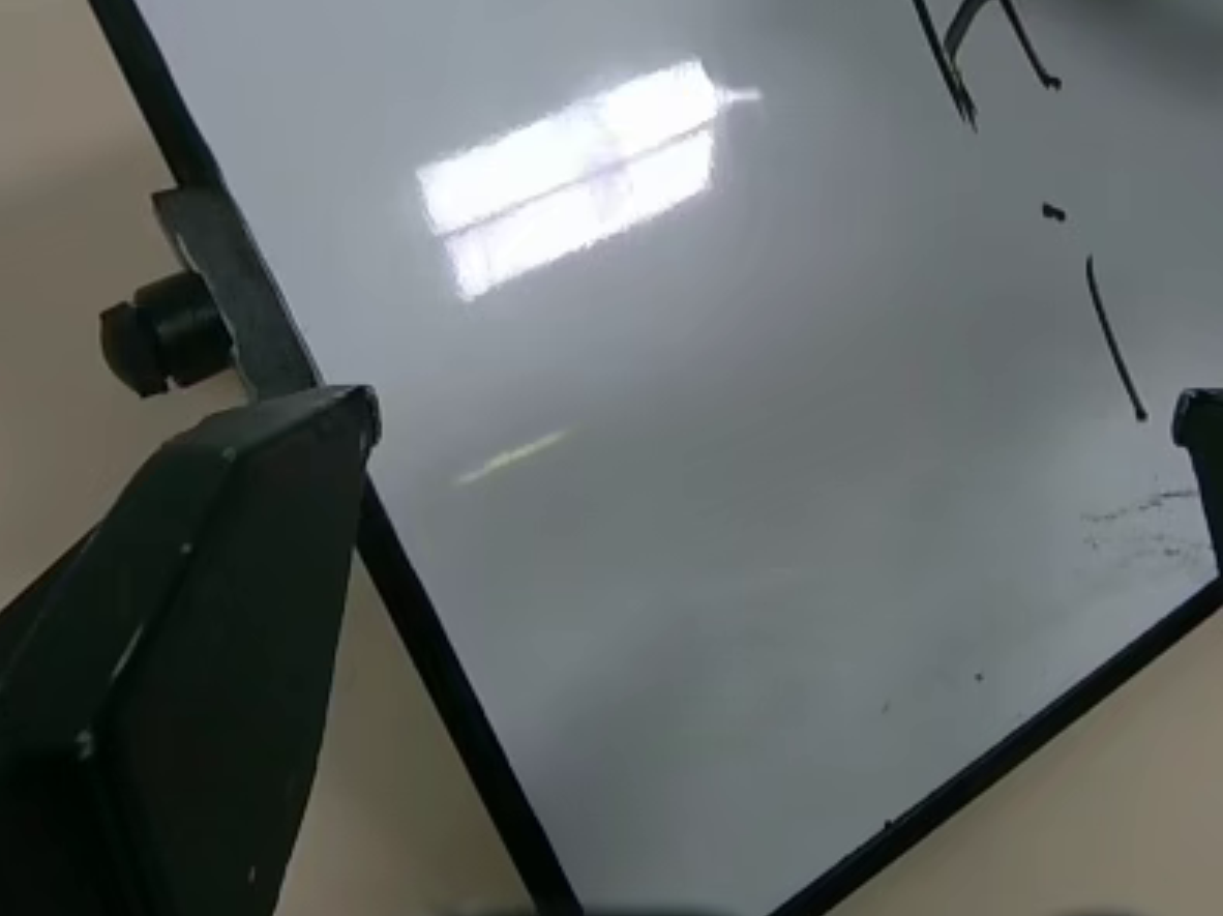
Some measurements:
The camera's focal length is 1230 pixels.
width of the small black knob?
Approx. 0.013m.
